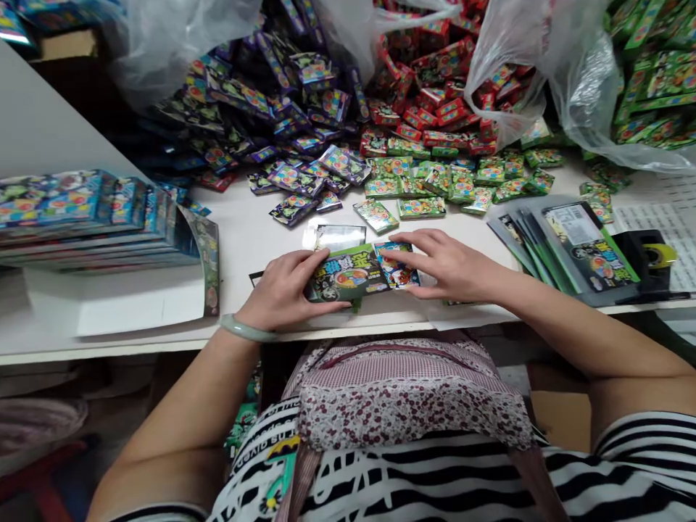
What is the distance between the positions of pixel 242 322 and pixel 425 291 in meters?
0.214

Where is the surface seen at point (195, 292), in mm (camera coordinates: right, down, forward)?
(-230, 65, 413)

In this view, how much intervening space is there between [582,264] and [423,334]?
0.973ft

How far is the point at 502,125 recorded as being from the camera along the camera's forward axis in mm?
313

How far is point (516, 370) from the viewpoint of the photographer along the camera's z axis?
3.042 ft

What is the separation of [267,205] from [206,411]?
378mm

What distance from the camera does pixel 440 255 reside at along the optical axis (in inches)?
9.04

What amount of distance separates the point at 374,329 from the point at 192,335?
0.255 meters

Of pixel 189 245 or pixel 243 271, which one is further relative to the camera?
pixel 243 271

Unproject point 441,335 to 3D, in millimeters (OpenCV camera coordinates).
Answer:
(172, 181, 400)

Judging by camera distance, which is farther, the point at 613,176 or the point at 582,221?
the point at 613,176

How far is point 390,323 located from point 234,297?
0.817 feet

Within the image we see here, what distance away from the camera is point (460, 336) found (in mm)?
390

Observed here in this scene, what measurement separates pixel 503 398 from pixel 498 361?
1064mm

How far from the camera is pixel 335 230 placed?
41.0 cm

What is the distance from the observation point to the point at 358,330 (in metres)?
0.345

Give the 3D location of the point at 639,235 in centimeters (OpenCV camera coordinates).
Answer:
(44.8, -5.2, 28.3)

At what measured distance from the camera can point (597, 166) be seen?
14.99 inches

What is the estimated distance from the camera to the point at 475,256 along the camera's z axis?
231 mm

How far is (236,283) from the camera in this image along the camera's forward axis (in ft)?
1.350
